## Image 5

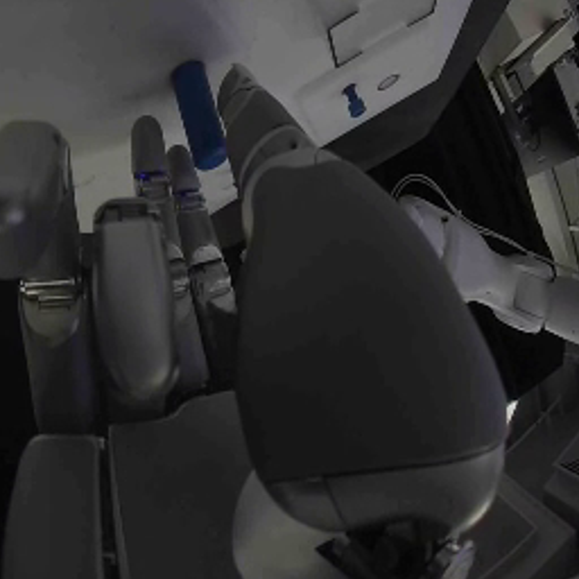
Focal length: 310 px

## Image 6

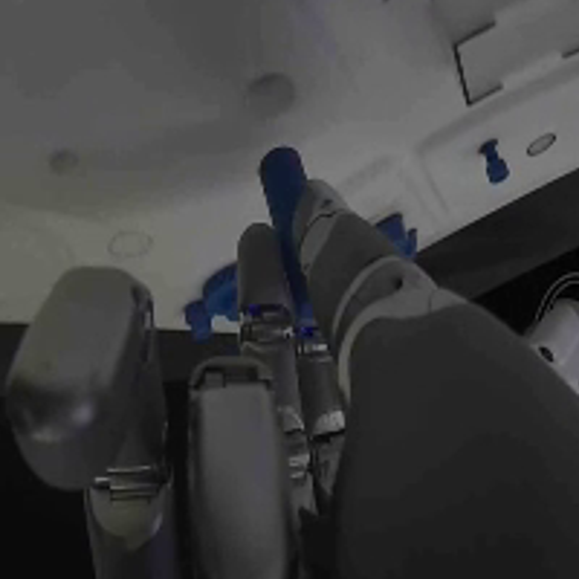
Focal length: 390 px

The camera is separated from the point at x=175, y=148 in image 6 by 0.143 m.
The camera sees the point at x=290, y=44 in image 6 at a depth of 0.120 m.
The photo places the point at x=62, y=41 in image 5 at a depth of 0.064 m.
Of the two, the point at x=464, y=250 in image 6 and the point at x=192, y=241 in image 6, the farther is the point at x=464, y=250 in image 6.
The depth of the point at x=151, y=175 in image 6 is 0.150 m.
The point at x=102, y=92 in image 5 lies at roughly 0.094 m from the camera.
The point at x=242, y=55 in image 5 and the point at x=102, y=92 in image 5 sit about 0.067 m from each other.
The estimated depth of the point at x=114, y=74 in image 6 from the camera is 0.106 m.
